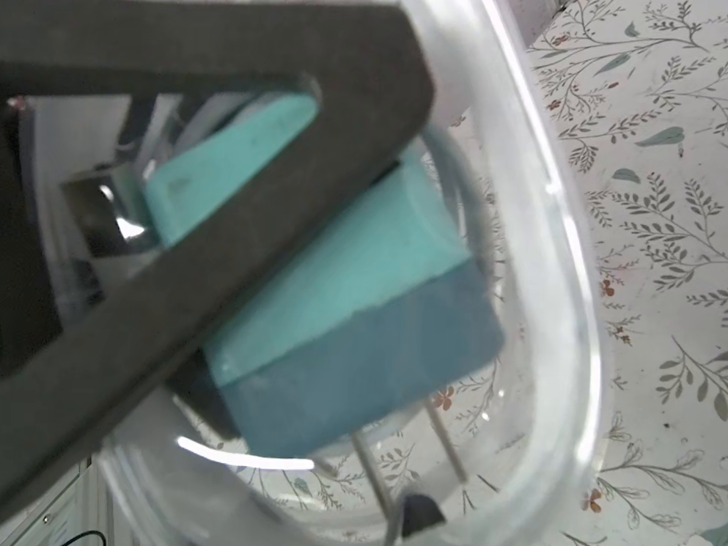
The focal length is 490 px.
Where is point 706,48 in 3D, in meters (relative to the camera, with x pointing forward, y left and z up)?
(0.426, -0.282, 0.176)

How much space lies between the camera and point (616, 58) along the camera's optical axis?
48.0 cm

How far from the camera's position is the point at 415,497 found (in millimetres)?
88

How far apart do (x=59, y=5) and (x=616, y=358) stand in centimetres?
33.1

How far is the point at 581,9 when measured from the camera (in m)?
0.563

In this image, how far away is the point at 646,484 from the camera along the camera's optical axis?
0.269m

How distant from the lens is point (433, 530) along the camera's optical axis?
3.06 inches

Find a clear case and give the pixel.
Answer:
(559, 303)

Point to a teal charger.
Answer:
(350, 303)

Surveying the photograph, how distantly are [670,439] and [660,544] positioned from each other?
0.049 m

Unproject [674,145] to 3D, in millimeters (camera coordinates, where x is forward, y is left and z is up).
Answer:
(384, -229, 90)

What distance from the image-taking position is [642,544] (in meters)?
0.255

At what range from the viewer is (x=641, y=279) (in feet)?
1.101

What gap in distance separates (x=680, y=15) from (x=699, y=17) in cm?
1.9

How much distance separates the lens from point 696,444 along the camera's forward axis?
0.267m
